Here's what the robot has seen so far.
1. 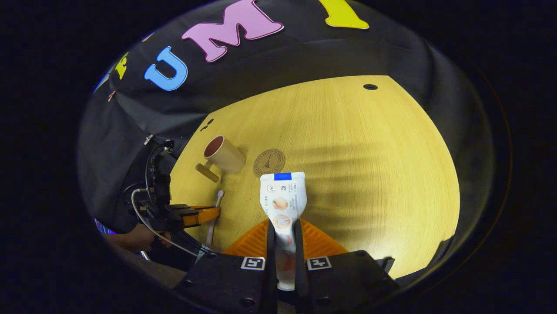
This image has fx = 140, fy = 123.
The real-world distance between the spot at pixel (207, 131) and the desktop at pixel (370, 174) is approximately 30.3 in.
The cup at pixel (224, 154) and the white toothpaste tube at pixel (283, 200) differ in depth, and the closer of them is the white toothpaste tube.
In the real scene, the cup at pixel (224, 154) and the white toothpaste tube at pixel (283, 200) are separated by 10.3 in, point to point.
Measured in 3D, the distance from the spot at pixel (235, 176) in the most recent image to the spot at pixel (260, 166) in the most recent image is 3.5 in.
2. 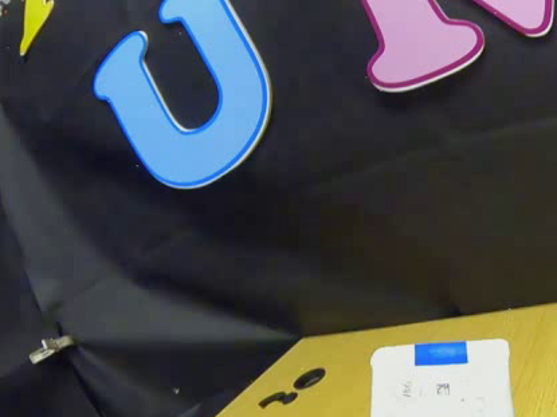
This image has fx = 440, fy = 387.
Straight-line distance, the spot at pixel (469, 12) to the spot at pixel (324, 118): 8.1 in.
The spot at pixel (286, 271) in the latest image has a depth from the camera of 24.2 in.
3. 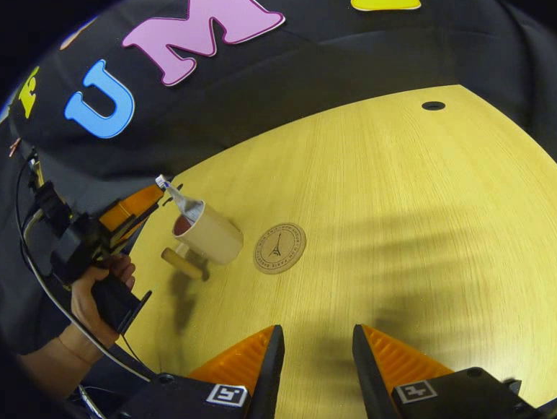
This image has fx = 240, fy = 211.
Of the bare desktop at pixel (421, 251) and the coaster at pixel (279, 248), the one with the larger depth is the coaster.
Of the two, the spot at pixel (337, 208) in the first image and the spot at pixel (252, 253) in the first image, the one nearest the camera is the spot at pixel (252, 253) in the first image.
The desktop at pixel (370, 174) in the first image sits 8.9 in from the camera.
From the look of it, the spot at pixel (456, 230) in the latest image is 8.0 in from the camera.
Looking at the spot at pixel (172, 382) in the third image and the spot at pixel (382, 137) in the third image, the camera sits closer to the spot at pixel (172, 382) in the third image.
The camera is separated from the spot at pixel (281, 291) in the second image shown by 25.1 in.
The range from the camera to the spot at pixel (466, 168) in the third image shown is 9.6 in.
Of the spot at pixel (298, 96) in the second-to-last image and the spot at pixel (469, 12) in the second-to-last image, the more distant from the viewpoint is the spot at pixel (298, 96) in the second-to-last image.
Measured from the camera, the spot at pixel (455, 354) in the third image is 4.8 in away.
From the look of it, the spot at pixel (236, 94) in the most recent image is 22.0 in from the camera.
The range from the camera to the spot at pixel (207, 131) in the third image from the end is 27.2 in.
